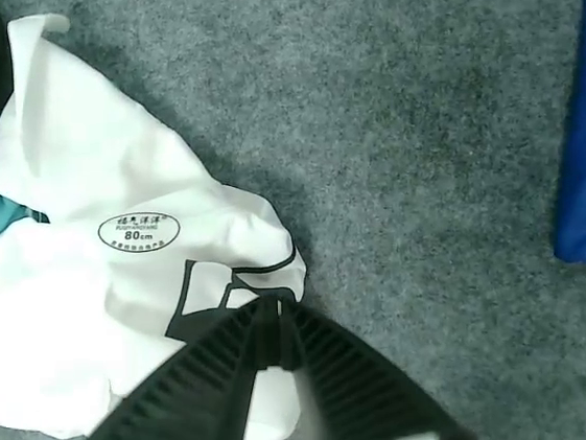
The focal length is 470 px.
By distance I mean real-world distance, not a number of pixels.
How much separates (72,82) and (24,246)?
0.077 metres

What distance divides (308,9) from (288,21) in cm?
1.1

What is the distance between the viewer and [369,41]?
9.41 inches

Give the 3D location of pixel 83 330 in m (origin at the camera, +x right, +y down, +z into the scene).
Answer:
(-0.086, 0.046, 0.196)

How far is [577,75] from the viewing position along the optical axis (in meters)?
0.235

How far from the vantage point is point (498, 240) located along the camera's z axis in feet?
0.811

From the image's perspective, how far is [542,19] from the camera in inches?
9.19

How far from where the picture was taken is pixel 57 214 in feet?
0.718

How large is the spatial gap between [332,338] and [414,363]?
16.6 cm

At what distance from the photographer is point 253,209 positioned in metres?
0.231

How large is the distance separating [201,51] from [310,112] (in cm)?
6.3

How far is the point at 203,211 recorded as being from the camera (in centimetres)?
20.9

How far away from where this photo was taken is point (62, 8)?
245mm

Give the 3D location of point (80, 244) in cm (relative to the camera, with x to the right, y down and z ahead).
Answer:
(-8.7, 1.0, 19.8)

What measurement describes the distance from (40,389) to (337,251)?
15.6 cm

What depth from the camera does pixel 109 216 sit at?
206 mm

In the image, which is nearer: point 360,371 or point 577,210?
point 360,371

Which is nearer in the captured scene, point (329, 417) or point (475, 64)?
point (329, 417)

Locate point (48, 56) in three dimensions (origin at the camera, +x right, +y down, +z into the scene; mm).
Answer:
(-109, -72, 215)

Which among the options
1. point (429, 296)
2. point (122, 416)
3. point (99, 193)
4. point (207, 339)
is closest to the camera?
point (122, 416)

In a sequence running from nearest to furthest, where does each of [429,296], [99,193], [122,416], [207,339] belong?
[122,416]
[207,339]
[99,193]
[429,296]

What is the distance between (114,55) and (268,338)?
190 millimetres
